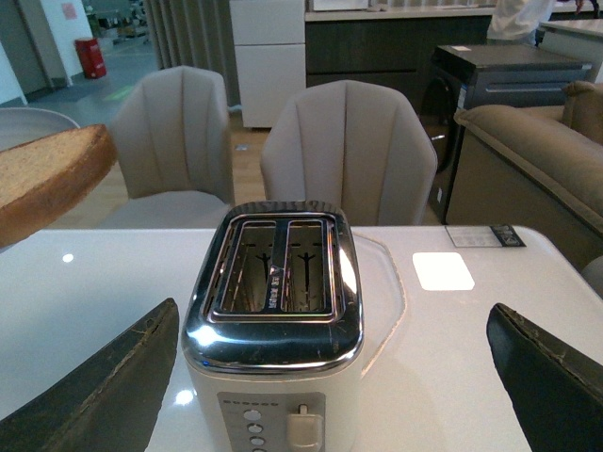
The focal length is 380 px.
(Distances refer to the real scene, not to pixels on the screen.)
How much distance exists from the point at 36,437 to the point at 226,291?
0.956 ft

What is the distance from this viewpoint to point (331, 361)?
279 mm

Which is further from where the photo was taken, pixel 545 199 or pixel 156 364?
pixel 545 199

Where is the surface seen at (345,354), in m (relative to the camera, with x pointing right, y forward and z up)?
(0.033, 0.283, -0.094)

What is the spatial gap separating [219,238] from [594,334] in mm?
549

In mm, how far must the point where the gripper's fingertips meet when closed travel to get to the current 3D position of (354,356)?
204

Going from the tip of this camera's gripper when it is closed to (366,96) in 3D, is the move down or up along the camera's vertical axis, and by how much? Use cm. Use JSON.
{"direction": "up", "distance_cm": 40.4}

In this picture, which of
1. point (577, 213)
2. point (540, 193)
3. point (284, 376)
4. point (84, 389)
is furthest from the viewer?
point (540, 193)

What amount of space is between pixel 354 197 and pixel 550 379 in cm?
113.4

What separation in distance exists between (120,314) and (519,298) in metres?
0.635

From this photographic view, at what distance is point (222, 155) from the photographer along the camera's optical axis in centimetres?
136.8

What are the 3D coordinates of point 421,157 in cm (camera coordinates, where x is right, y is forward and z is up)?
(33.4, 104.2, 20.2)

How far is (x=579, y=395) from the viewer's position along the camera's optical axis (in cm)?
7.1

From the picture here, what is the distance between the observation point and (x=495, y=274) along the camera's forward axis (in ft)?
2.134

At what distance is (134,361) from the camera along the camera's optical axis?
0.251ft

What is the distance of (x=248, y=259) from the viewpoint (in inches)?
17.02

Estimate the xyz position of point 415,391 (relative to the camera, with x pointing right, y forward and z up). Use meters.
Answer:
(0.141, 0.465, -0.201)

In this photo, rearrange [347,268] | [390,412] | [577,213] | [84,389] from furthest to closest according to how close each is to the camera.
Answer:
[577,213], [390,412], [347,268], [84,389]

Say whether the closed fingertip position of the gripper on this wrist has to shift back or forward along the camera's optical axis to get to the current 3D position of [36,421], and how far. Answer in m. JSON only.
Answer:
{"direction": "back", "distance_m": 0.040}

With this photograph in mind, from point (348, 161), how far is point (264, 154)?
0.877 feet

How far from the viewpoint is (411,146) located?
1.051 m

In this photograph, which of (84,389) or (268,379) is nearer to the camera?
(84,389)

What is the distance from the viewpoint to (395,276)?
2.120ft

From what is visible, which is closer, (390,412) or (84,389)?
(84,389)

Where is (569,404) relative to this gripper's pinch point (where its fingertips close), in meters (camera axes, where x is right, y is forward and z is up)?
(0.045, -0.027, -0.012)

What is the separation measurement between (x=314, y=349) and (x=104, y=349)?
22.1 centimetres

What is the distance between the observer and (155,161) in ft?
4.810
